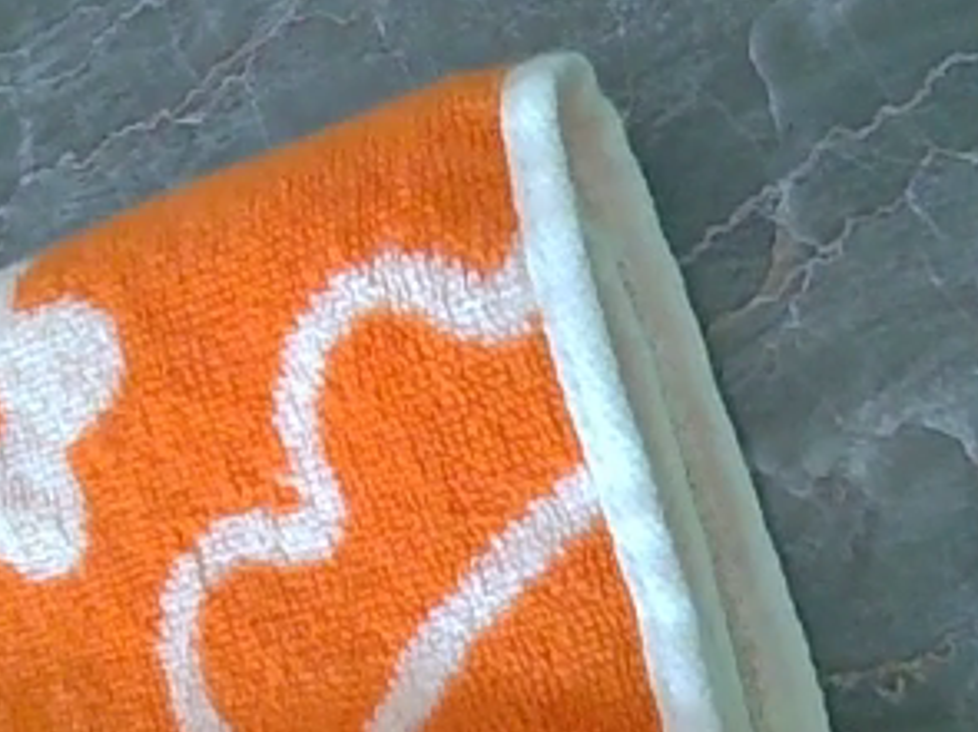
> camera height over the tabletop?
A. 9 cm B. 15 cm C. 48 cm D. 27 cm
B.
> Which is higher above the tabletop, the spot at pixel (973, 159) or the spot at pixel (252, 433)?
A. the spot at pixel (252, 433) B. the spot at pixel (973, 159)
A.
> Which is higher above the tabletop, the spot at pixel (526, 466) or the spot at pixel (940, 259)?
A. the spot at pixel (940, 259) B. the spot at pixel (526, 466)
B.
